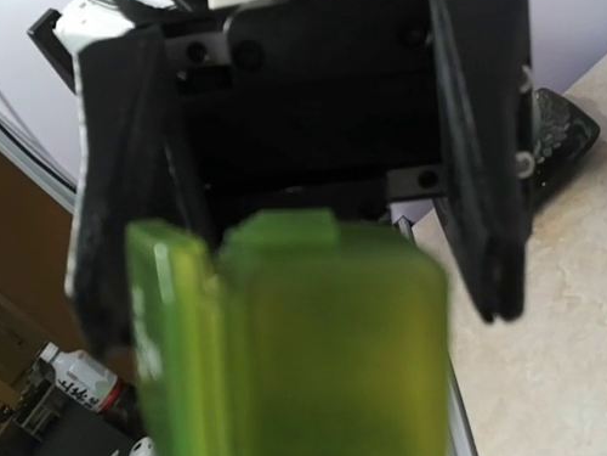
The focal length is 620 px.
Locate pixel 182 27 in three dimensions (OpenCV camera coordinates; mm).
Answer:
(-31, -51, 153)

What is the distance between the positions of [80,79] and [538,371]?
1.349ft

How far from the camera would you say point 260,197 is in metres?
0.162

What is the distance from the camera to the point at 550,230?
55.5 centimetres

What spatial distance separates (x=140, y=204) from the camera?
0.368 feet

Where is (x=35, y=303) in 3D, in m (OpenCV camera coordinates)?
(-0.712, 0.201, 1.570)

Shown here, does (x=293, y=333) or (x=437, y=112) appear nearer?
(x=293, y=333)

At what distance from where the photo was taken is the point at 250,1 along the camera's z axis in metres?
0.149

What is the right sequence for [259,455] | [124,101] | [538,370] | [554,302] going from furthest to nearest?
1. [554,302]
2. [538,370]
3. [124,101]
4. [259,455]

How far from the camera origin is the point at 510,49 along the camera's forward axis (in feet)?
0.364

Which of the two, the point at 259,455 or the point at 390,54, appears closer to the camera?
the point at 259,455

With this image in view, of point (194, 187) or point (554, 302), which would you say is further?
point (554, 302)

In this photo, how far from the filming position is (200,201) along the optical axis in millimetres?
156

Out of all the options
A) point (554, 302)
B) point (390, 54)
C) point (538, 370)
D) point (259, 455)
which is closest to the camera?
point (259, 455)

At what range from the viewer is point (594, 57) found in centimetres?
73.4

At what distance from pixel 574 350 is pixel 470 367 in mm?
105

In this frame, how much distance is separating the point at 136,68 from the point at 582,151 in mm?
531

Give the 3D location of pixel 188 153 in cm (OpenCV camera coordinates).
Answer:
(-2.8, -1.8, 15.1)

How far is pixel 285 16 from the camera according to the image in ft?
0.455

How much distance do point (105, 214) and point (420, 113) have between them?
8.6cm

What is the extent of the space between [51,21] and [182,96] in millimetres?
336

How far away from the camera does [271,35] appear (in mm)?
141

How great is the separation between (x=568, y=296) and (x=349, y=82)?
1.292 feet
